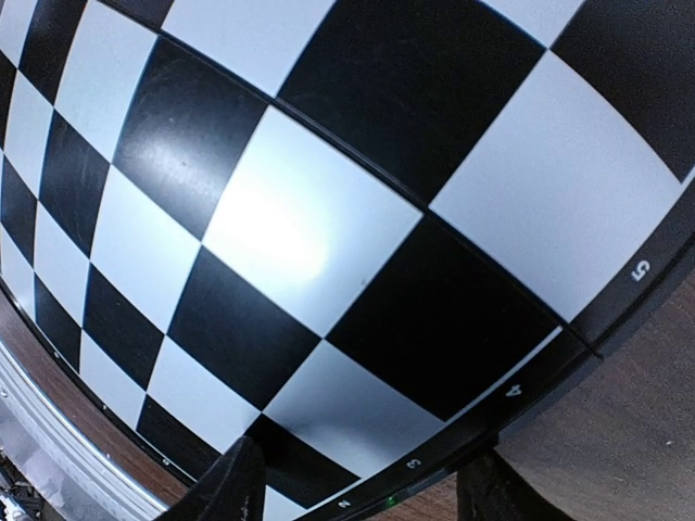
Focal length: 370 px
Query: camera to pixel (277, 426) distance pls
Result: 0.09 metres
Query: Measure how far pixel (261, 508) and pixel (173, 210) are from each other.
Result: 0.08 metres
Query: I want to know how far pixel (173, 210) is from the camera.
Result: 0.07 metres
